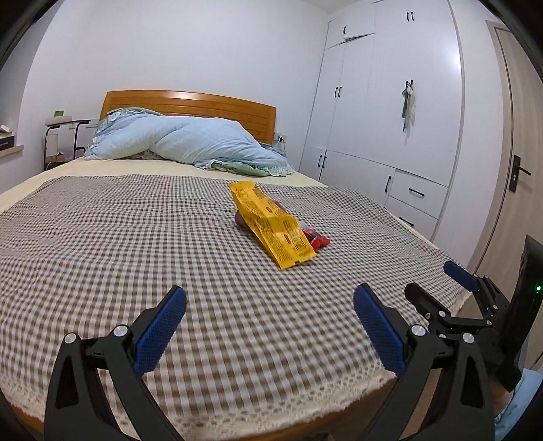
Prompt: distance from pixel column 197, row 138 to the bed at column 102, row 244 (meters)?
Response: About 0.991 meters.

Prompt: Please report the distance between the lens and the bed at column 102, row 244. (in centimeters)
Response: About 25.3 centimeters.

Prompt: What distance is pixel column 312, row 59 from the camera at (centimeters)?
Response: About 177.4 centimeters.

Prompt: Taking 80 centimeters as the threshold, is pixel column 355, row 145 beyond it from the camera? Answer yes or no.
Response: Yes.

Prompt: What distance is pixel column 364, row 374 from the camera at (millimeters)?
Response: About 159 millimeters.

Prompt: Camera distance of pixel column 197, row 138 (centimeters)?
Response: About 106.9 centimeters.

